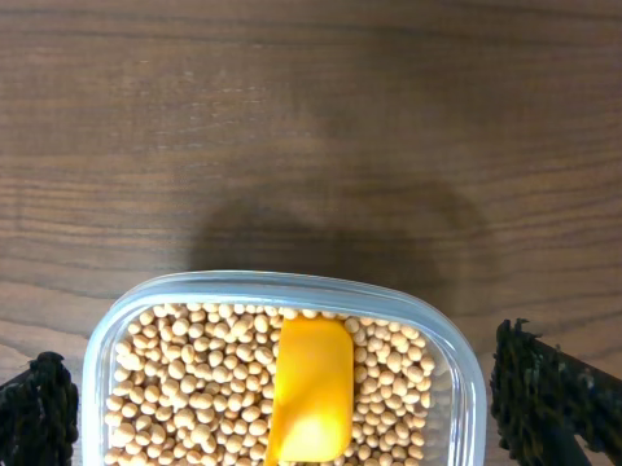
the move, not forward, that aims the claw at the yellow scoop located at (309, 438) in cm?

right by 1.5 cm / down by 6.8 cm

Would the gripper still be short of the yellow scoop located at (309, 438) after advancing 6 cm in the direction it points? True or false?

false

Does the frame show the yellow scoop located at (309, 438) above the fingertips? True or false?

false

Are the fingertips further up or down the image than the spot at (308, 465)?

up

